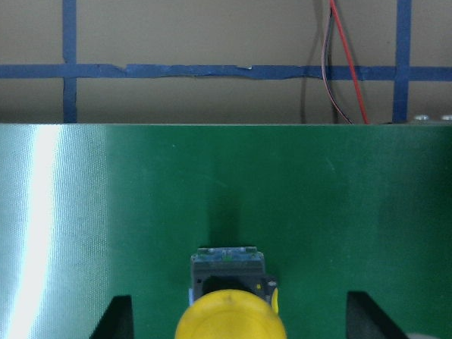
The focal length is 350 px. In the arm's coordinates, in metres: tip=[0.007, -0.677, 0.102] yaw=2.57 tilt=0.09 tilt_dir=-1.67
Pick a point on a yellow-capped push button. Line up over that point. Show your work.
Yellow-capped push button: pixel (231, 324)
Spot straight below the gripper: (237, 303)
Error right in the picture ≈ -0.003 m
Error up in the picture ≈ 0.001 m
Picture right, in the arm's axes = (cos(yaw), sin(yaw)) = (cos(2.57), sin(2.57)) = (-0.841, 0.541)
Picture up, in the arm's axes = (-sin(yaw), cos(yaw)) = (-0.541, -0.841)
Move = error right × picture right + error up × picture up = -0.003 × (-0.841, 0.541) + 0.001 × (-0.541, -0.841) = (0.002, -0.002) m
Goal = tip + move = (0.007, -0.677) + (0.002, -0.002) = (0.009, -0.679) m
Distance to move = √(0.002² + (-0.002)²) = 0.003 m
Lined up to begin with (within 0.02 m)? 0.003 < 0.02, so yes
